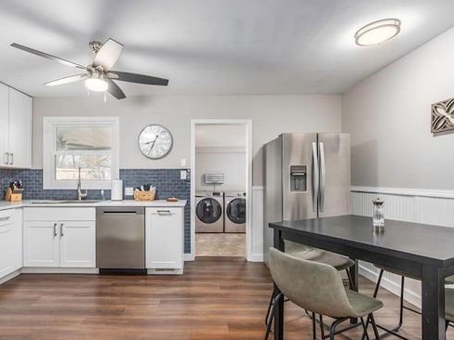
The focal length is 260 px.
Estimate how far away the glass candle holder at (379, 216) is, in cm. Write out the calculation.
Opposite edges: (378, 198), (378, 234)
True size ~ 19.8 cm
Size in the image = 234 - 198 = 36 px
Distance from the camera = focal length * true size / size in the image = 260 * 19.8 / 36 = 143.0 cm
